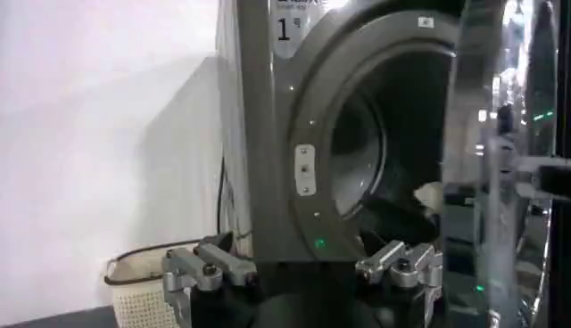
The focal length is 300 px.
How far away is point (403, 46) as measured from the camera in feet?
1.805

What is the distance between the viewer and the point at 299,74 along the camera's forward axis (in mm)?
492

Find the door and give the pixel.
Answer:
(482, 134)

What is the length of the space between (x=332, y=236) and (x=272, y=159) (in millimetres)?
176

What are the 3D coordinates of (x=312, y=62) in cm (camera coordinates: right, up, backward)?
(4.5, 17.7, -49.6)

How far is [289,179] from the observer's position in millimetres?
507

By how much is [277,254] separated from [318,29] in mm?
386

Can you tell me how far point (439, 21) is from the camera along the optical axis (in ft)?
1.816

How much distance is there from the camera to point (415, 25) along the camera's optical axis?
544mm

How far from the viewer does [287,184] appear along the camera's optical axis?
506 mm

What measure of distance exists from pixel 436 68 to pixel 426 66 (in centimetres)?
2.2

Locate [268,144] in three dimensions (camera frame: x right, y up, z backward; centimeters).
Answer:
(-3.1, 3.9, -49.7)

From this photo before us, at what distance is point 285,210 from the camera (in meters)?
0.505

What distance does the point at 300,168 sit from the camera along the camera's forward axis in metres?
0.513

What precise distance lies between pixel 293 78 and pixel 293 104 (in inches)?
1.66
